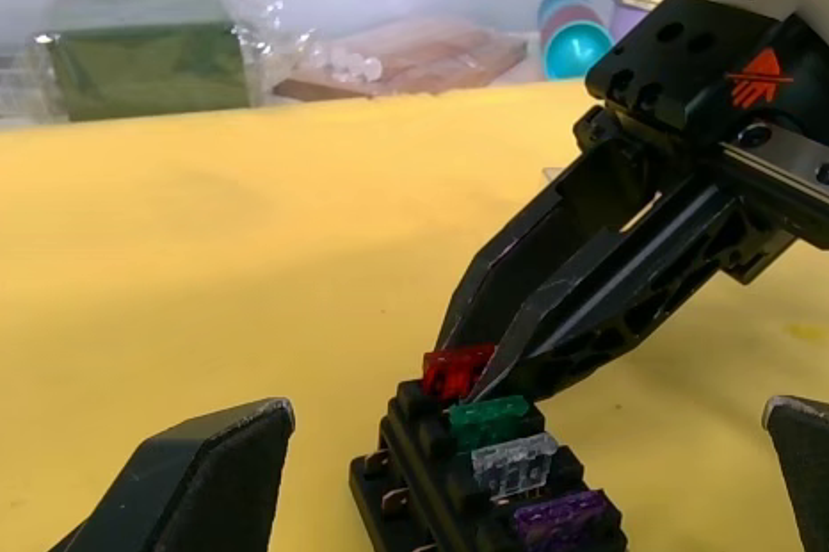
Can you tell how far the green fuse at [479, 424] is from the camera, in meters? -> 0.154
Can you tell how far the purple fuse at [550, 527] is from the camera, in meters? -> 0.136
Tell me the width of the purple fuse at [550, 527] in the real world. In meters, please. -> 0.010
